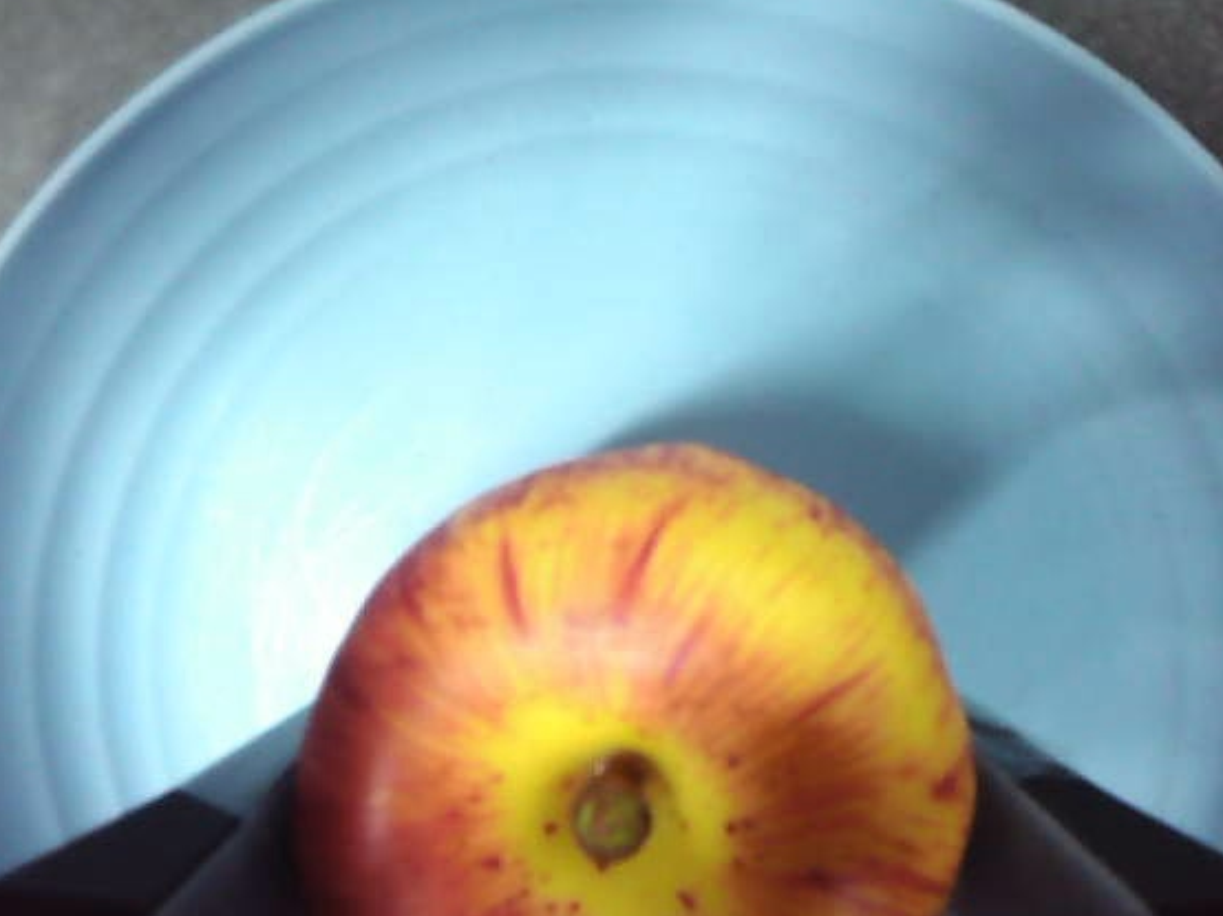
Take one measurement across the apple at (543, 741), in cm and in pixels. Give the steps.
Actual size ≈ 6.1 cm
Edge pixels: (305, 741), (970, 741)
Size in pixels = 970 - 305 = 665 px
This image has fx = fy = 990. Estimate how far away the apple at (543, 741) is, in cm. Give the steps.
Depth = focal length × actual size / size in pixels = 990 × 6.1 / 665 = 9.1 cm
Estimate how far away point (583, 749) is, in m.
0.084
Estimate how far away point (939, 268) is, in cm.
13.9
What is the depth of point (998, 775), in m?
0.102
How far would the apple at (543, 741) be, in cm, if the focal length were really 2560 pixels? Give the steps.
Depth = focal length × actual size / size in pixels = 2560 × 6.1 / 665 = 23.5 cm
